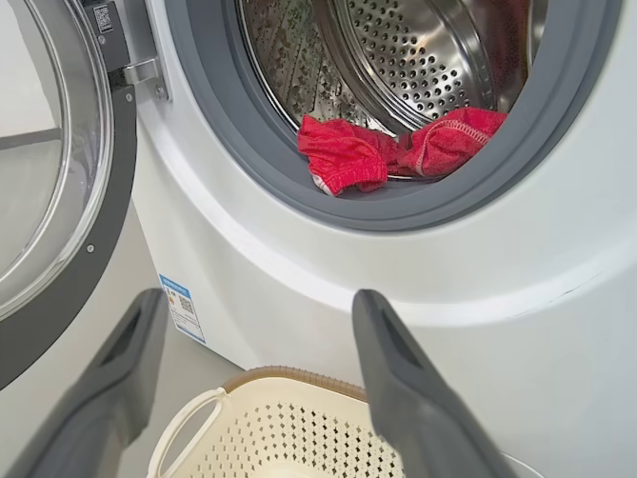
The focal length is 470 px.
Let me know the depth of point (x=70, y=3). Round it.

38cm

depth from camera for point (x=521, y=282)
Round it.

36cm

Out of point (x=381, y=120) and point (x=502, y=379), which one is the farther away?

Point (x=381, y=120)

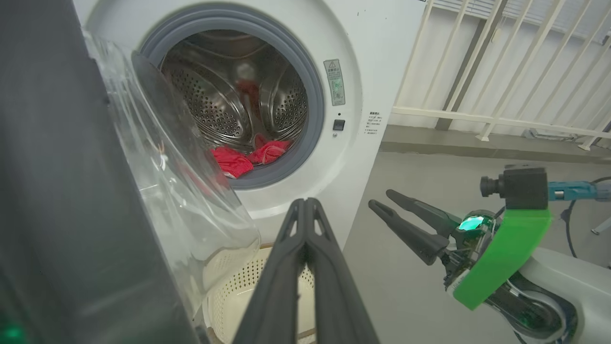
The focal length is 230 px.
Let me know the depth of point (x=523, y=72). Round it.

140cm

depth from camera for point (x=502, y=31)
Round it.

130cm

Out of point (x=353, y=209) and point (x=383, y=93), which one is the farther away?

Point (x=353, y=209)

